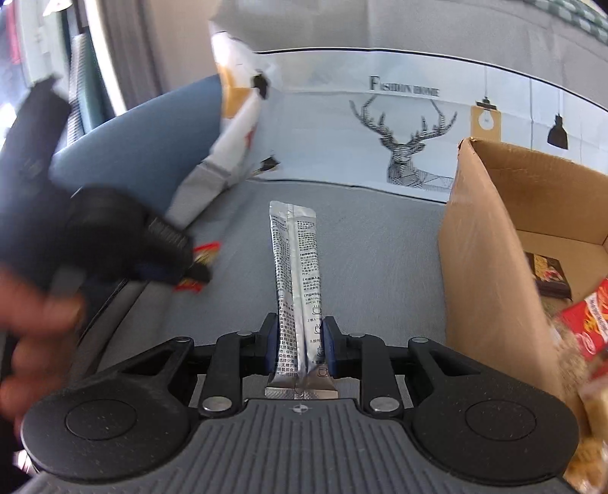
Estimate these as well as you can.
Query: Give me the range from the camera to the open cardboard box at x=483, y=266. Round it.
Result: Around 16 cm
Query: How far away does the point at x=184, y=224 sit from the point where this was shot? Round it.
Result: Around 31 cm
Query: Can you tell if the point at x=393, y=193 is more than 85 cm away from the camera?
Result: No
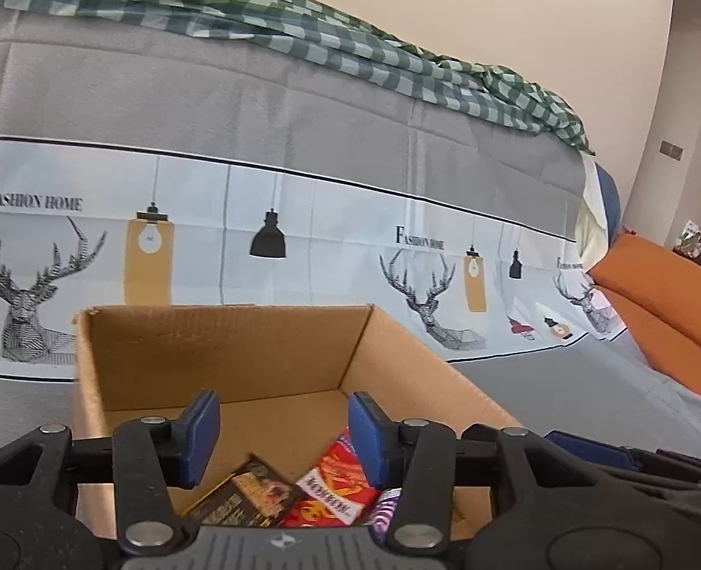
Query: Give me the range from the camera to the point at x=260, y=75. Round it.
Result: Around 58 cm
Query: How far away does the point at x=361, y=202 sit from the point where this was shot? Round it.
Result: Around 72 cm
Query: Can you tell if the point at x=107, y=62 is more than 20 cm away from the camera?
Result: Yes
